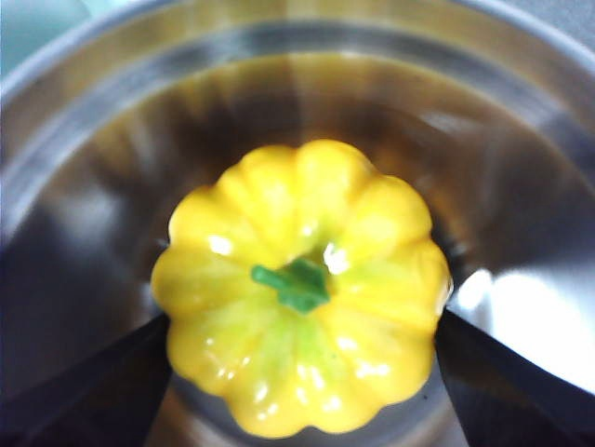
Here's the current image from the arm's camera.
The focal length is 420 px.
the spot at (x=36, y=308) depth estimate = 0.124 m.
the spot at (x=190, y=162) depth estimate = 0.135 m.
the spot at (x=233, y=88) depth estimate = 0.123 m.
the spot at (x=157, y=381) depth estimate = 0.107 m.
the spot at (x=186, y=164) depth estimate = 0.135 m.
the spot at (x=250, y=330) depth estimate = 0.100 m.
